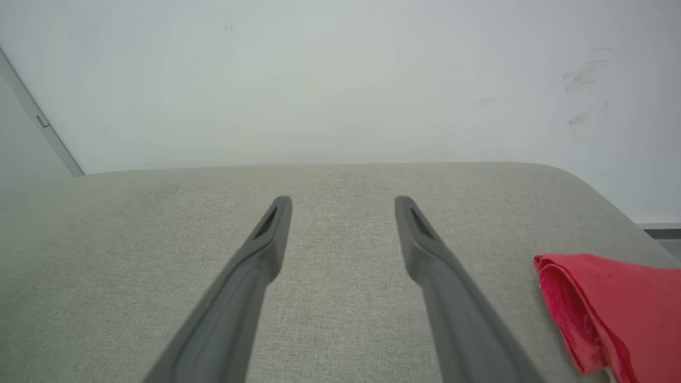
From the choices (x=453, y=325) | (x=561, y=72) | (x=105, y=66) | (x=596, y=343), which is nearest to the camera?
(x=453, y=325)

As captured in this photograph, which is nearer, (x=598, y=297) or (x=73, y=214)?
(x=598, y=297)

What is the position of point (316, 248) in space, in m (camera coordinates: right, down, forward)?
(-0.027, 0.070, 0.307)

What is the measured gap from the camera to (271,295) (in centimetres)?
25.9

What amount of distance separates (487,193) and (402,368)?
279 millimetres

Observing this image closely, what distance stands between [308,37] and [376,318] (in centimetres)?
53.7

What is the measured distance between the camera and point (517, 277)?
257 mm

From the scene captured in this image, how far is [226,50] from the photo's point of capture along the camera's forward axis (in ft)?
1.871

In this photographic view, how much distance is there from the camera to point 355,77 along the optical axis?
568mm

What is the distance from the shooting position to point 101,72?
0.633m

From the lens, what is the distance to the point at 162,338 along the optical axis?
23.4 cm

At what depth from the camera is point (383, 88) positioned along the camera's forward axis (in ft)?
1.879

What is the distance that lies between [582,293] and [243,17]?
2.206 feet

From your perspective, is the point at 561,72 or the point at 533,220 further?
the point at 561,72

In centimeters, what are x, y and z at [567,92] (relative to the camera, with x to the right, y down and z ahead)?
(48.0, -20.1, 53.0)

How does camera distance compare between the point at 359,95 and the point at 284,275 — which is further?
the point at 359,95

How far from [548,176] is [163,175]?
0.722 meters

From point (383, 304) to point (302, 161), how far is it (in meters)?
0.505

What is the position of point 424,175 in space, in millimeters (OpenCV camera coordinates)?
(142, -21, 437)

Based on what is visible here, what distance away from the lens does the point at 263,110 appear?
0.633 metres

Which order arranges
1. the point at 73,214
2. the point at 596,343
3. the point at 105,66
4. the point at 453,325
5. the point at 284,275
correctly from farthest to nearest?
1. the point at 105,66
2. the point at 73,214
3. the point at 284,275
4. the point at 596,343
5. the point at 453,325

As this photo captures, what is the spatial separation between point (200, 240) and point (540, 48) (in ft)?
2.256

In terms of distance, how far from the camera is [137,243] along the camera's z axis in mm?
340
